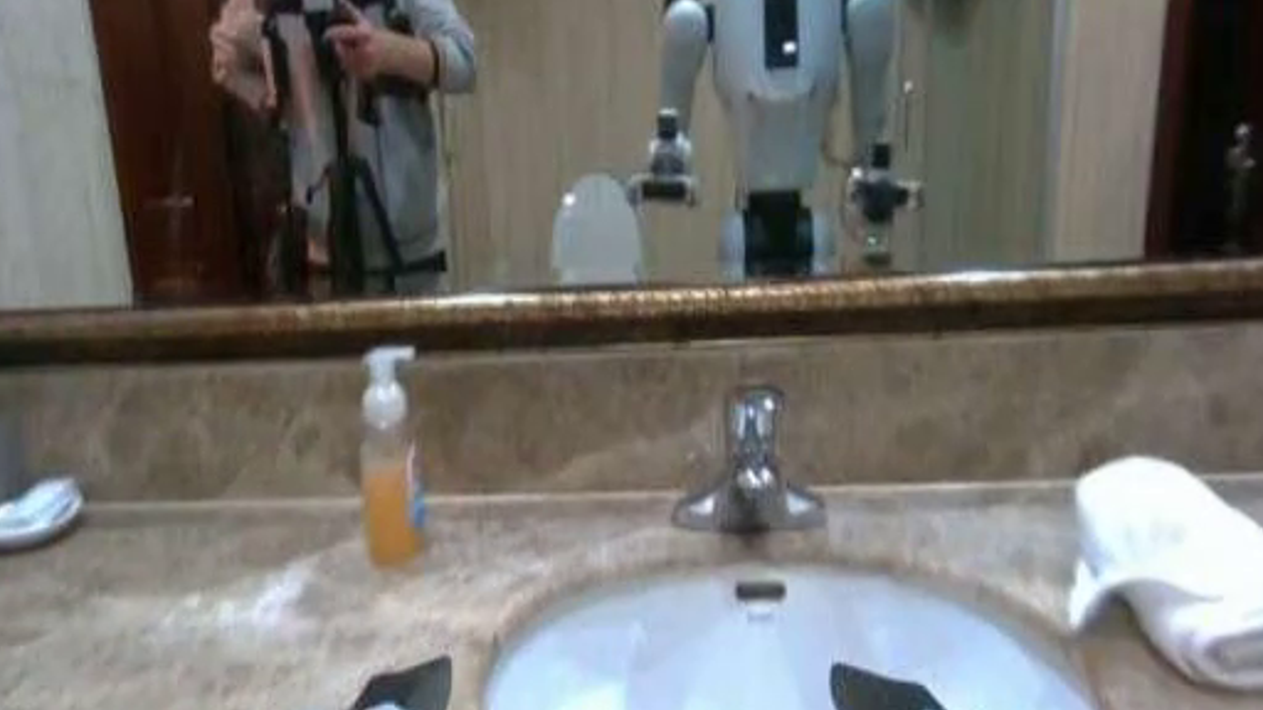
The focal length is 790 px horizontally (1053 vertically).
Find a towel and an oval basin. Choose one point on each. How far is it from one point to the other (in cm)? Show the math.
Towel: at (1197, 570), depth ≈ 55.2 cm
Oval basin: at (790, 671), depth ≈ 69.9 cm
Difference across the image ≈ 26.6 cm
Depth difference = 69.9 - 55.2 = 14.7 cm
Distance = √(difference across the image² + depth difference²) = √(26.6² + 14.7²) = 30.4 cm
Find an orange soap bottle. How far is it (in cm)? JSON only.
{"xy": [388, 474], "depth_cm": 75.4}
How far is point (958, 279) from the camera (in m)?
0.783
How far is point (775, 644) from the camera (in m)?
0.728
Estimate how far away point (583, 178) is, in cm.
294.9
